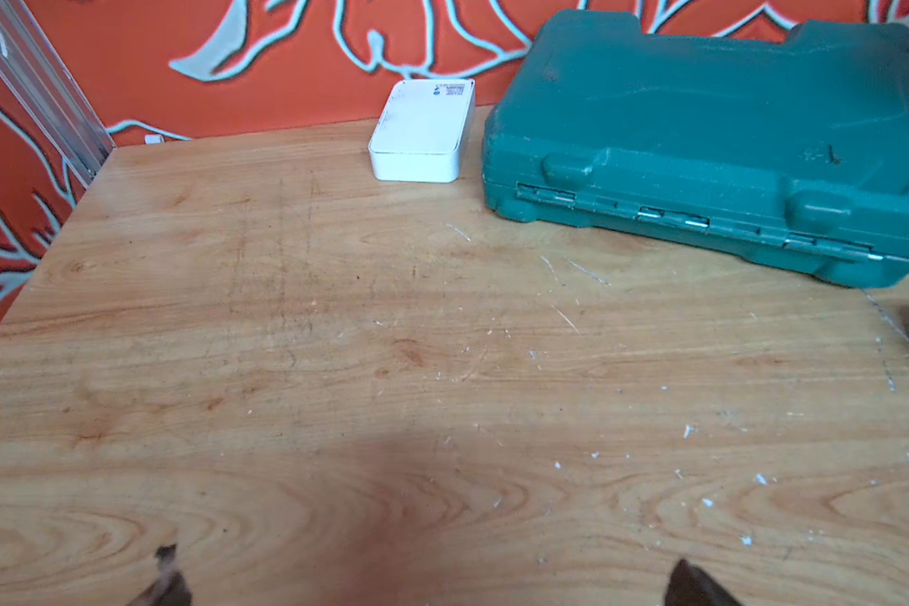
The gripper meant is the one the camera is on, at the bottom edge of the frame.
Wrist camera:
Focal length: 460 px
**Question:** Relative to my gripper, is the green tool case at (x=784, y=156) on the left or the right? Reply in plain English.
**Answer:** Confirmed: right.

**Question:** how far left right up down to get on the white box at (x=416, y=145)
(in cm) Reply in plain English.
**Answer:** 0.3 cm to the right and 5.2 cm up in the gripper's frame.

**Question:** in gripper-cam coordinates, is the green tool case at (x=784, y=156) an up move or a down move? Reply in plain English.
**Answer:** Looks like up.

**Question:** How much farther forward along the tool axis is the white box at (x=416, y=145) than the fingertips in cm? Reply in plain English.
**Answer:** 30.4 cm forward.

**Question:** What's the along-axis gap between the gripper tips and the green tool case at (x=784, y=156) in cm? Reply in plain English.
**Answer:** 18.9 cm forward.

